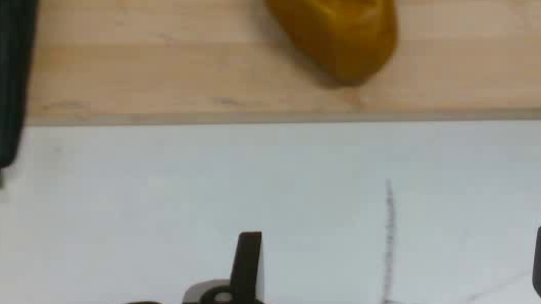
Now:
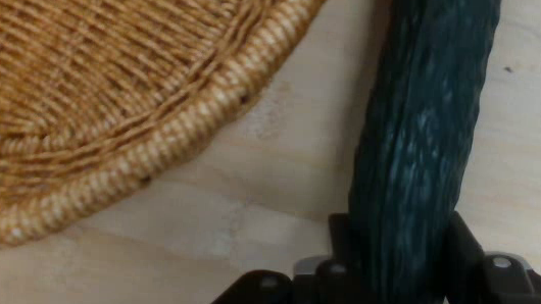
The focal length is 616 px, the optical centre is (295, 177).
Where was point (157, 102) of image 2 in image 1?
out of view
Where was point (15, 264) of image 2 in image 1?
out of view
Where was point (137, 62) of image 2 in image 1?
out of view
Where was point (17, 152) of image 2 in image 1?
out of view
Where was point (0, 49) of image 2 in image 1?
out of view
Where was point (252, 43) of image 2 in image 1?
out of view
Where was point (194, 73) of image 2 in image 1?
out of view
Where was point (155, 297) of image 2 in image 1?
out of view
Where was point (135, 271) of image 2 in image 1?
out of view
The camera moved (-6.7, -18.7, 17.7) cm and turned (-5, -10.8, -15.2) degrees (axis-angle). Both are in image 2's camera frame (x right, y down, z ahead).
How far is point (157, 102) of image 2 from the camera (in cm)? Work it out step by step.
Match in image 1: out of view, so can't triangulate
Depth ~ 23.0 cm
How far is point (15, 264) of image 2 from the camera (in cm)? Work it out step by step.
Match in image 1: out of view, so can't triangulate
Depth ~ 23.0 cm
